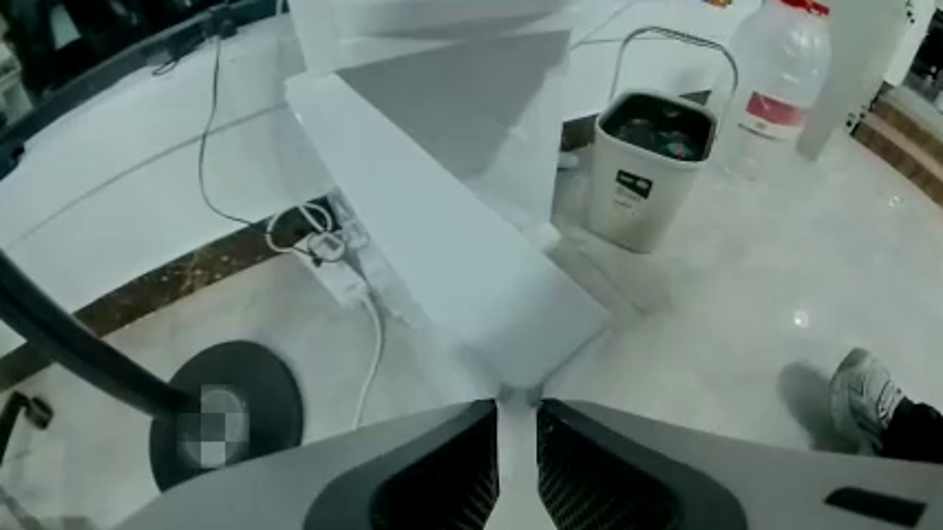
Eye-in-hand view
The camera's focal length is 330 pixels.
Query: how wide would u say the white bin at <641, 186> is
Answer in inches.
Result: Just about 6.4 in.
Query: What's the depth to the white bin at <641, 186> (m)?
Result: The camera is 0.522 m from the white bin at <641, 186>.
